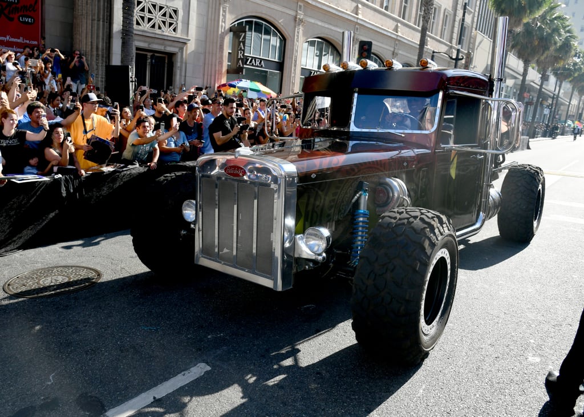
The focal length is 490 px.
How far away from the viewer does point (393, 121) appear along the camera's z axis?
5020 millimetres

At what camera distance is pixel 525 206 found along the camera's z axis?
23.2ft

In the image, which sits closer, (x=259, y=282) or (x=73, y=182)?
(x=259, y=282)

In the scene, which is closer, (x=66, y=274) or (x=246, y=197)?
(x=246, y=197)

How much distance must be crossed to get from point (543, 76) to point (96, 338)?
2299 inches

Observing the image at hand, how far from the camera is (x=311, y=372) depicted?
3.60 m

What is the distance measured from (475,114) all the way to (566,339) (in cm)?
254

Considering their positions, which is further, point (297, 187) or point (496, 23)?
point (496, 23)

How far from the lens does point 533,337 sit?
14.4ft

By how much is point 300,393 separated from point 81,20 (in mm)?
16314

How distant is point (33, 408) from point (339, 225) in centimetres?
262

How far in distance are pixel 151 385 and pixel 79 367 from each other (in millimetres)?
589

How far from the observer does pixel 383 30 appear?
3033 centimetres

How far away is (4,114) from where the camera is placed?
20.0 ft

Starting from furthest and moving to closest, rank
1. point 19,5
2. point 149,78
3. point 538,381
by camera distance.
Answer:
point 149,78 → point 19,5 → point 538,381

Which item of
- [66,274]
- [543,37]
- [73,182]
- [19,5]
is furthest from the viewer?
[543,37]

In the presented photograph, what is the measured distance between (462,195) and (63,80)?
12672 millimetres

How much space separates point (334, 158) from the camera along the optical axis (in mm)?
4133

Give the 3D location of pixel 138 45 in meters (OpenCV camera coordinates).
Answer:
(-5.37, -5.68, 17.20)

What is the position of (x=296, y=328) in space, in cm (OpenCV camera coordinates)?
(4, 104, 427)

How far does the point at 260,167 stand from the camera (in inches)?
146

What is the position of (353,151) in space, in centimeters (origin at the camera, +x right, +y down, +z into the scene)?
(55, -51, 444)

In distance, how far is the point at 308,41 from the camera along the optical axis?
25188mm
